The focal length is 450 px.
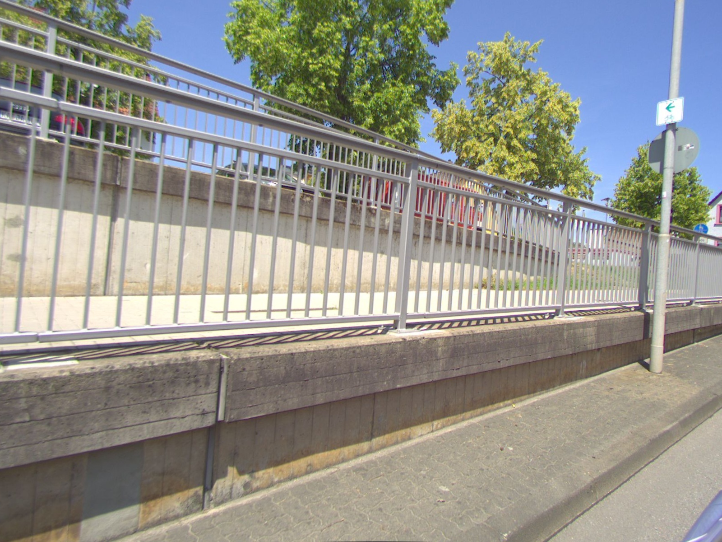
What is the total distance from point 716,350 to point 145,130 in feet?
27.7

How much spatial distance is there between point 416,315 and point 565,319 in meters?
1.61

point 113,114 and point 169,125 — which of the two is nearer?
point 113,114

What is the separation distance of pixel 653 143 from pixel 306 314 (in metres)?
5.09

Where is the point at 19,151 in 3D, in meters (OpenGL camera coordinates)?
(-3.47, 1.16, -4.68)

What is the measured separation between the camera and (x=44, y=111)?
1.98m

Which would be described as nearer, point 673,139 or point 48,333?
point 48,333

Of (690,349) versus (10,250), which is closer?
(10,250)

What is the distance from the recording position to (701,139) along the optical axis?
5384 mm

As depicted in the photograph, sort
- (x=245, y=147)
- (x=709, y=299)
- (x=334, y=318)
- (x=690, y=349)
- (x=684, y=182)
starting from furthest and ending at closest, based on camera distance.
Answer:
1. (x=684, y=182)
2. (x=709, y=299)
3. (x=690, y=349)
4. (x=334, y=318)
5. (x=245, y=147)

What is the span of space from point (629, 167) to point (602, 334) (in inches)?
1086

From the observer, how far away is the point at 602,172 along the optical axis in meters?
18.6

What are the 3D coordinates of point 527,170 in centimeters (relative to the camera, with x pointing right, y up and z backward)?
(646, 372, -1709)

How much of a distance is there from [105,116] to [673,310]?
294 inches

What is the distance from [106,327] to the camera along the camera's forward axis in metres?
2.84

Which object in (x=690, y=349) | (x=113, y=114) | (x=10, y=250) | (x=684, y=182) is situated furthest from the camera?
(x=684, y=182)

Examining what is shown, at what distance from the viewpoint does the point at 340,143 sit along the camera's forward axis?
9.67 feet

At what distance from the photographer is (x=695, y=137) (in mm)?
5495

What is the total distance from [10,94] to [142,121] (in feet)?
1.62

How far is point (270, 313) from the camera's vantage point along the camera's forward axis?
4.36m

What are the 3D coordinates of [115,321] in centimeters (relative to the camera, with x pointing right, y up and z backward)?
(-177, -35, -333)

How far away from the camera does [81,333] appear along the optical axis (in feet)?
9.32

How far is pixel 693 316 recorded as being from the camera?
7091 mm
